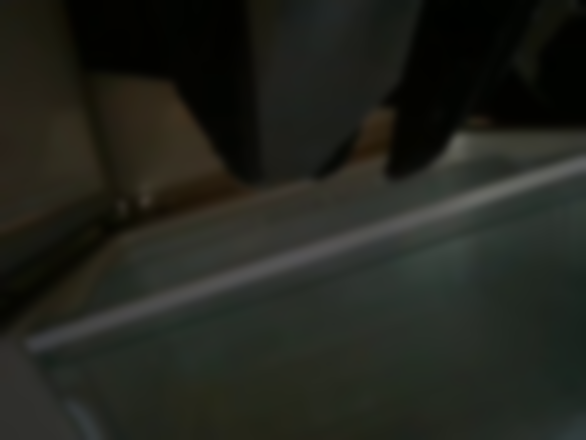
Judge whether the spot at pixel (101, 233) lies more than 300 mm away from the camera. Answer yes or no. Yes
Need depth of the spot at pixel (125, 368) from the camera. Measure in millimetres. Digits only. 262
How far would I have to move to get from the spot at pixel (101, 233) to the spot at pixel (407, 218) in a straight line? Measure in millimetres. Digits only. 360
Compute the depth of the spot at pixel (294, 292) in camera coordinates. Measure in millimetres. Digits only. 264
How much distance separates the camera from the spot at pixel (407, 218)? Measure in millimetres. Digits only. 251
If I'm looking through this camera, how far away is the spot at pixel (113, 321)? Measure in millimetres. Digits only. 239
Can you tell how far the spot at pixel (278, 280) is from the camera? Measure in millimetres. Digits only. 253
